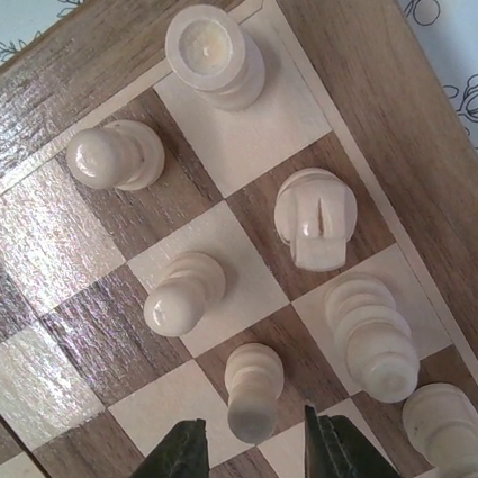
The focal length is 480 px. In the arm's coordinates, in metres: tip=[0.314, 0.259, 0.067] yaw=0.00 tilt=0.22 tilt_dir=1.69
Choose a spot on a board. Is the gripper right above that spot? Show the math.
Board: pixel (7, 382)
Where the gripper would land: (266, 431)
Error right in the picture ≈ -0.073 m
Error up in the picture ≈ -0.003 m
Picture right, in the arm's axes = (cos(yaw), sin(yaw)) = (cos(0.00), sin(0.00)) = (1.000, 0.000)
Picture up, in the arm's axes = (-sin(yaw), cos(yaw)) = (0.000, 1.000)
Move = error right × picture right + error up × picture up = -0.073 × (1.000, 0.000) + (-0.003) × (0.000, 1.000) = (-0.073, -0.003) m
Goal = tip + move = (0.314, 0.259) + (-0.073, -0.003) = (0.241, 0.256) m
Length of the move = √((-0.073)² + (-0.003)²) = 0.073 m
Lined up (within 0.02 m)? 0.073 ≥ 0.02, so no
